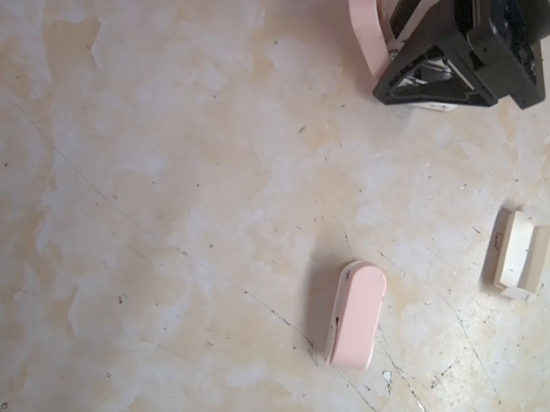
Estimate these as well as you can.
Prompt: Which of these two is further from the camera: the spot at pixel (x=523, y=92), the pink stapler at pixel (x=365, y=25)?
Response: The pink stapler at pixel (x=365, y=25)

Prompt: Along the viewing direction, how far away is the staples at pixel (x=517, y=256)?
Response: 0.261 metres

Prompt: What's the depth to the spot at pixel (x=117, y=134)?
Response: 0.283 metres

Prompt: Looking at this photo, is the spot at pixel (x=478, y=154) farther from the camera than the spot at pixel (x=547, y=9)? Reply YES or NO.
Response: YES

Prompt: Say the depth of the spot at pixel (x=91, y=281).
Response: 0.270 metres

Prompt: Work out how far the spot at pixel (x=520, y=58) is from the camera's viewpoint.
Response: 0.177 metres

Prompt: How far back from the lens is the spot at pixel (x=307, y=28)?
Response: 0.292 metres

